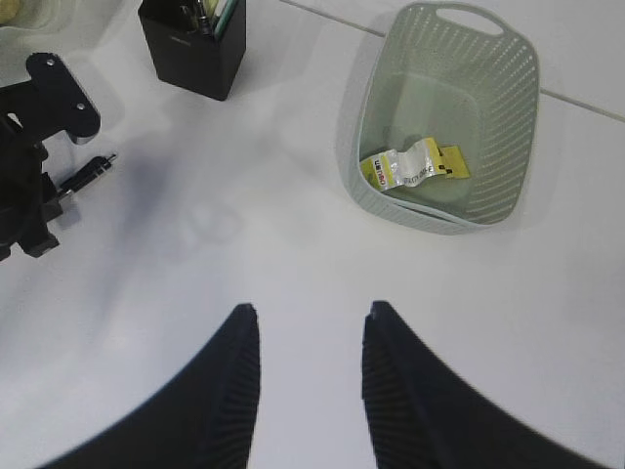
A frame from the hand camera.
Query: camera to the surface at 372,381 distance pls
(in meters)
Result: 0.109 m.
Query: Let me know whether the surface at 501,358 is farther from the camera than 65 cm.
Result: No.
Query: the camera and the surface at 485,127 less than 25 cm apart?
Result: No.
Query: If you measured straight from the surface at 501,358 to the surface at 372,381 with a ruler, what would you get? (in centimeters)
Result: 40.9 cm.
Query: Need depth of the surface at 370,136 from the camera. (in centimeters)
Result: 51.5 cm.
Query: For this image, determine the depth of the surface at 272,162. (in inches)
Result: 19.5 in.
